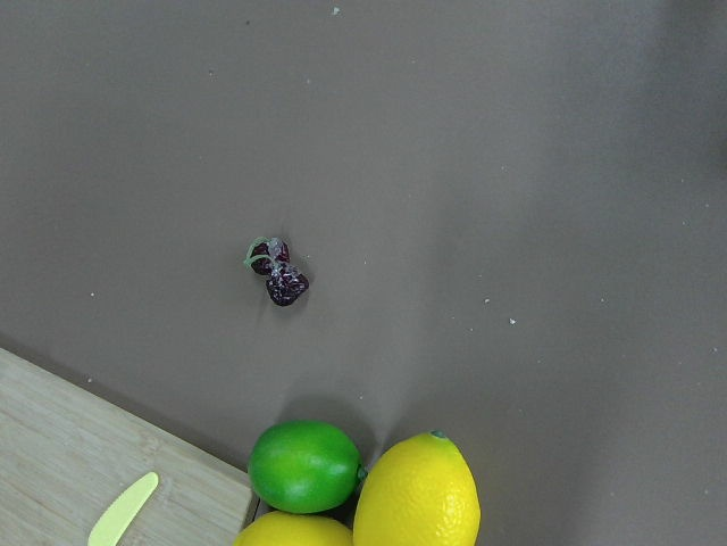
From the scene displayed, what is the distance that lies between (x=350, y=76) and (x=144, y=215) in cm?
19.2

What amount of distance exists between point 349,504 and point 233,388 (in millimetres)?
113

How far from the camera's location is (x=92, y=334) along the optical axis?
41.7cm

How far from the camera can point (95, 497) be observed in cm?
38.5

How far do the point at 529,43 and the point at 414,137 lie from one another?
3.60 inches

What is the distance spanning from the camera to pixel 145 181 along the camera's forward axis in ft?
1.360

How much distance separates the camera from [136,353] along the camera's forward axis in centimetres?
40.3

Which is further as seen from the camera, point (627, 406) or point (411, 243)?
point (411, 243)

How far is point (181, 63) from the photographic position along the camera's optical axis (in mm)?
414

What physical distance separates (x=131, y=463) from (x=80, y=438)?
0.050 m

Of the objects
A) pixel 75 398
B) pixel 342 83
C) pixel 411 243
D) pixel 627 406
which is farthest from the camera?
pixel 75 398

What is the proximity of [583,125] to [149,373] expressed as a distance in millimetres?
348

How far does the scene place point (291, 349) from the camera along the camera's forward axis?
0.363 m

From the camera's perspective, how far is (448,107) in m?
0.344

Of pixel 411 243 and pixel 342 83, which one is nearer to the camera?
pixel 411 243

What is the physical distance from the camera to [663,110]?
0.304 meters

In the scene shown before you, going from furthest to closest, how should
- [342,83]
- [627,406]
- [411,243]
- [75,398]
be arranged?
[75,398] → [342,83] → [411,243] → [627,406]

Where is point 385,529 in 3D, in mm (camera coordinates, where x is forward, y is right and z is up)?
(270, 11, -133)

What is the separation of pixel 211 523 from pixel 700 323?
1.075 feet

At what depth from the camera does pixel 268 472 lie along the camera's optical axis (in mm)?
306

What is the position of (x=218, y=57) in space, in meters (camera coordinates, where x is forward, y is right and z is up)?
(0.404, -0.113, 0.164)

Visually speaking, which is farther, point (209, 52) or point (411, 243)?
point (209, 52)

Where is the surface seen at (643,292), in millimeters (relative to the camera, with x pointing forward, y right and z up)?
(299, 159, -12)
